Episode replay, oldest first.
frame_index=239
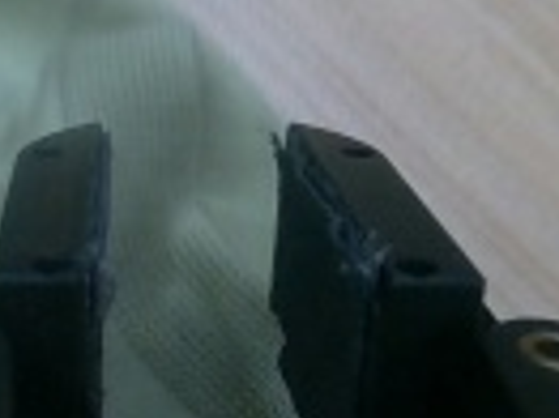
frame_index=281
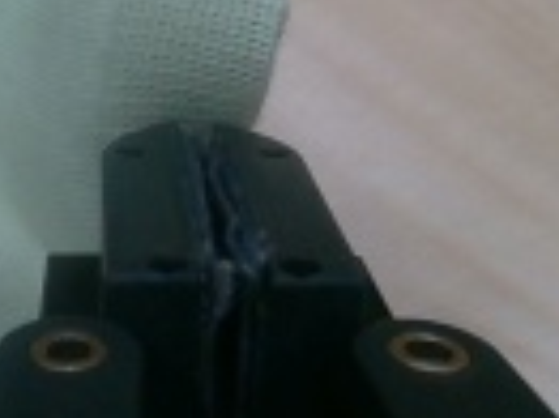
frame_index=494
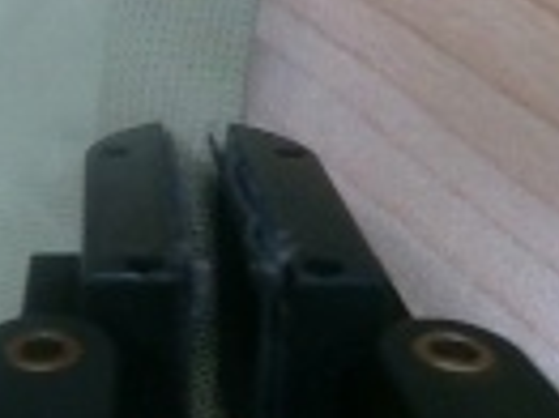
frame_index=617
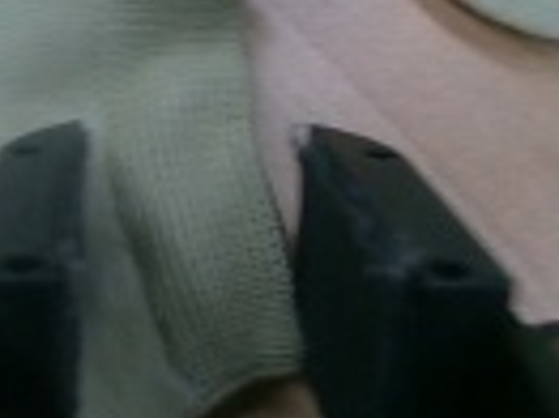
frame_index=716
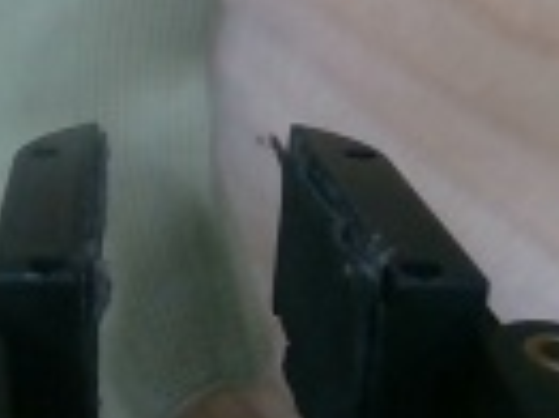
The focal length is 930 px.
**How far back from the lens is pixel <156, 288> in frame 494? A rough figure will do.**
The depth is 0.07 m.

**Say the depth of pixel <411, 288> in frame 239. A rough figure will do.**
Estimated at 0.07 m.

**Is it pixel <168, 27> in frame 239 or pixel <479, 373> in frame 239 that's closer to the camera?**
The closer one is pixel <479, 373> in frame 239.

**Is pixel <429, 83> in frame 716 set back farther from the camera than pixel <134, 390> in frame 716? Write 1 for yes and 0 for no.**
1

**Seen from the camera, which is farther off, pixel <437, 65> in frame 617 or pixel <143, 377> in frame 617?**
That's pixel <437, 65> in frame 617.

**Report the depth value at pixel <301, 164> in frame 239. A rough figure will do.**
I'd say 0.09 m.

